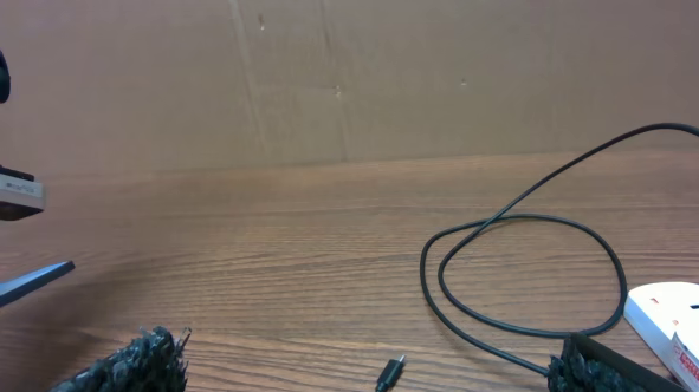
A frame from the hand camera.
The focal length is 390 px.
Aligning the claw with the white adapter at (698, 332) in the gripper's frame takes 206 mm right and 100 mm down.
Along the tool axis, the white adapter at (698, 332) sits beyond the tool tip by 118 mm.
